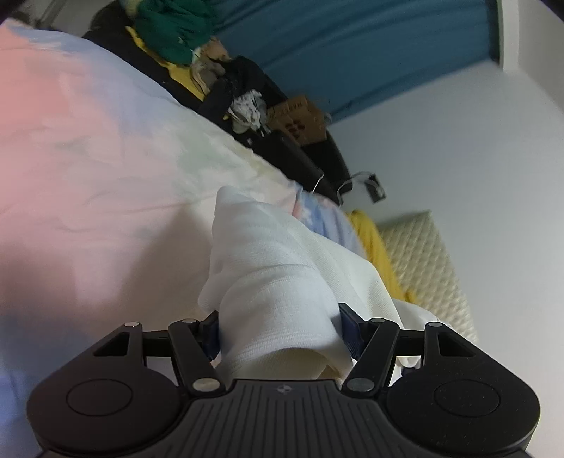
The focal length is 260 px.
does the point at (306, 52) sit further than 260 cm away from the lens
Answer yes or no.
No
Seen from the camera, which is farther off, the point at (252, 180) or the point at (341, 39)?
The point at (341, 39)
Work out how much farther the point at (321, 53) lies from the camera than the point at (127, 135) does.
92.7 cm
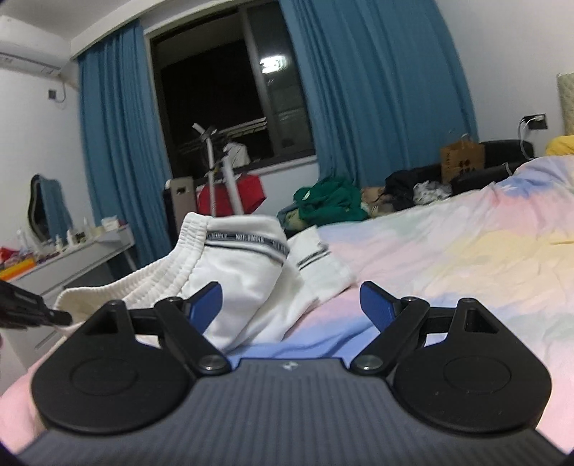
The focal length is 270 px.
does the point at (353, 399) sit further than 2.4 cm away from the lens
Answer yes or no.
Yes
Seen from the camera, which is farther off, the point at (206, 94) or the point at (386, 282)?
The point at (206, 94)
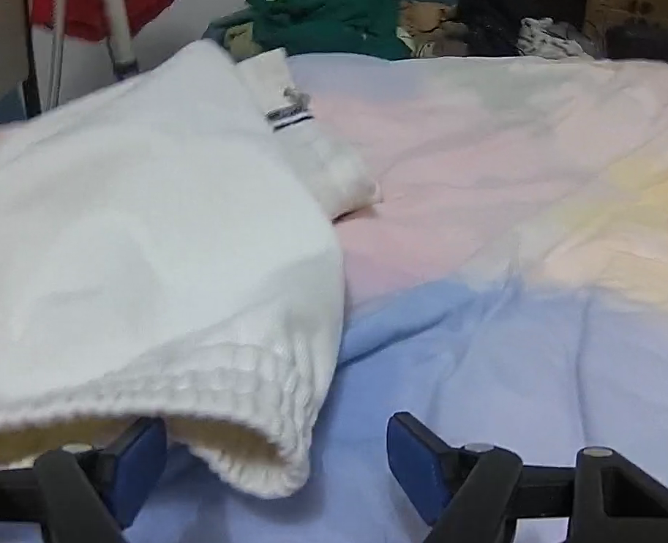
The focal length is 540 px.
does the point at (457, 467) sit further than 7 cm away from the lens
Answer yes or no.
Yes
Seen from the camera, which is farther off, the point at (331, 436) or the point at (479, 18)?
The point at (479, 18)
